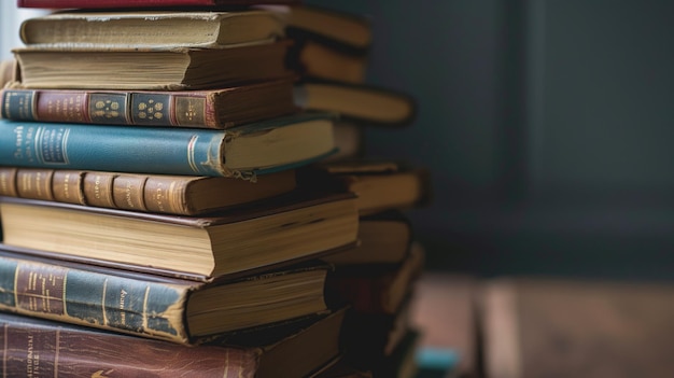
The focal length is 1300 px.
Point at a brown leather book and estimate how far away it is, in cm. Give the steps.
Pixel: (371, 182)
Endpoints: (298, 172), (431, 191)
Apparent size = sqrt((431 - 298)^2 + (191 - 172)^2) = 134 px
Physical size: about 10.5 cm
Depth = focal length * physical size / apparent size = 1300 * 10.5 / 134 = 101.9 cm
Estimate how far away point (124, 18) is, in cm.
88.8
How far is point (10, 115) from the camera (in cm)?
92.2
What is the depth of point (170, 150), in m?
0.851
